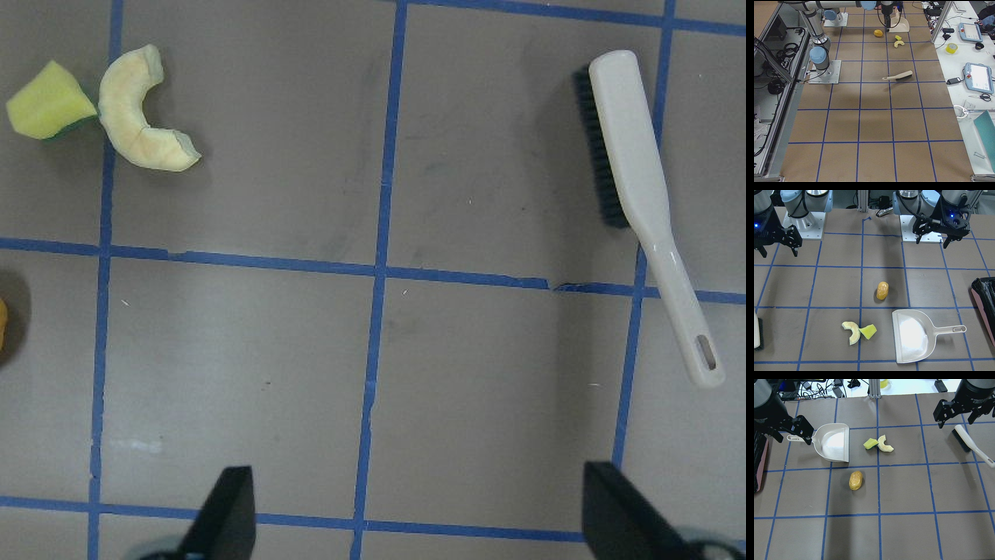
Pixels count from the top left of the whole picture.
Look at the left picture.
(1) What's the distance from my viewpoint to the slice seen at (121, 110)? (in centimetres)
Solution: 44.4 centimetres
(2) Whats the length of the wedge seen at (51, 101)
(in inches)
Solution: 2.6 inches
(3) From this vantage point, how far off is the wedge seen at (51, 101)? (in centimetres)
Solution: 43.8 centimetres
